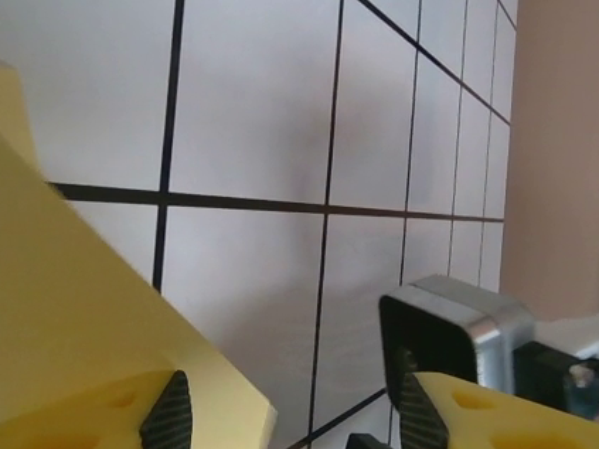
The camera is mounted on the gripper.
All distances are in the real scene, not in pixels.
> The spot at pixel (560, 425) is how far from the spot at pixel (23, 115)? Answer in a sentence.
The distance of the spot at pixel (23, 115) from the spot at pixel (560, 425) is about 4.6 inches.
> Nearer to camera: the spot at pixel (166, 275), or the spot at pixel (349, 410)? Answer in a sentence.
Of the spot at pixel (166, 275) and the spot at pixel (349, 410), the shallower in depth is the spot at pixel (166, 275).
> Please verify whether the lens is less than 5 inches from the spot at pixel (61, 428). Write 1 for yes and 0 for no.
1
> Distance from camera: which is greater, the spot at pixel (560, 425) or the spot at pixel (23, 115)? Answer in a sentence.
In this photo, of the spot at pixel (560, 425) and the spot at pixel (23, 115), the more distant one is the spot at pixel (23, 115).
